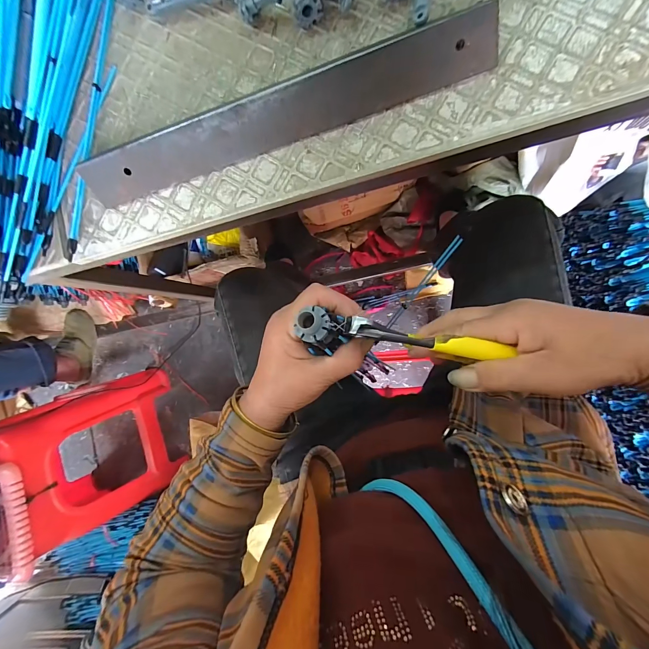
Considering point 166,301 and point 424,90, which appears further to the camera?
point 166,301

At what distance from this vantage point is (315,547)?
0.181m

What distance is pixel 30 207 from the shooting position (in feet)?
0.819

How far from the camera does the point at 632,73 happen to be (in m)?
0.203

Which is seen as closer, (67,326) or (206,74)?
(206,74)

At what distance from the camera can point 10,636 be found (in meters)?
1.028

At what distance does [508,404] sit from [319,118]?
12.37 inches

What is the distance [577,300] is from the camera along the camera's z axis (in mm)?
669

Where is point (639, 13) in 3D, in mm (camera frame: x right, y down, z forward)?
(201, -199, 202)

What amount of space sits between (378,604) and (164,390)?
109.9 centimetres

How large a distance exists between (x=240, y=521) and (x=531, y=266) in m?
0.407

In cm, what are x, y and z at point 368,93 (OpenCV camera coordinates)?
(3.1, -16.4, 22.3)

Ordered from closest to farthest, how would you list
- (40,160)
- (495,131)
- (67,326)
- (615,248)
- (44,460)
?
(495,131), (40,160), (615,248), (44,460), (67,326)

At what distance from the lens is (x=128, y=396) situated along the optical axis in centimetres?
98.2

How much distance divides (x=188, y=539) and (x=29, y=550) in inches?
27.49

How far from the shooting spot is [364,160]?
0.234 metres

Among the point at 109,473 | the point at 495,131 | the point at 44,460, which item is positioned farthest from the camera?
the point at 109,473

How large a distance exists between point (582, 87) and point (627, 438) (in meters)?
0.683

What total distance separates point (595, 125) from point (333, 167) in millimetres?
208

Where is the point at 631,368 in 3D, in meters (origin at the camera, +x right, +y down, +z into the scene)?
(0.177, 0.025, 0.183)

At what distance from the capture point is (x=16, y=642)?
1032 millimetres

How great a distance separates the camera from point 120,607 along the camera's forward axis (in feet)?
0.760
